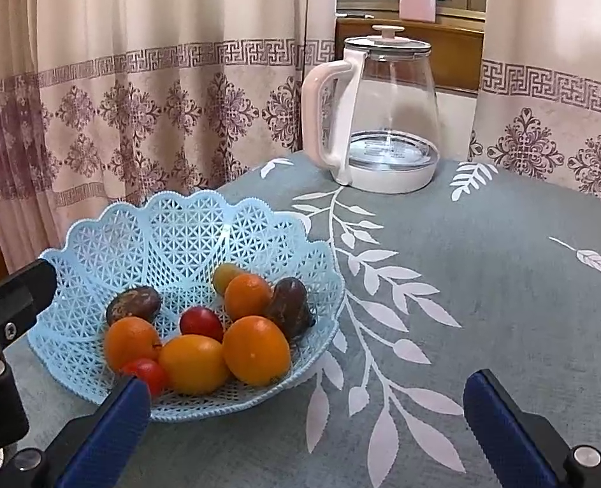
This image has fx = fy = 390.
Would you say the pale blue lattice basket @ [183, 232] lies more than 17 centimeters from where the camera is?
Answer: Yes.
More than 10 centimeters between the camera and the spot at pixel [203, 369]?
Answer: Yes.
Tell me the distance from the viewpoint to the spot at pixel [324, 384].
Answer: 24.1 centimeters.
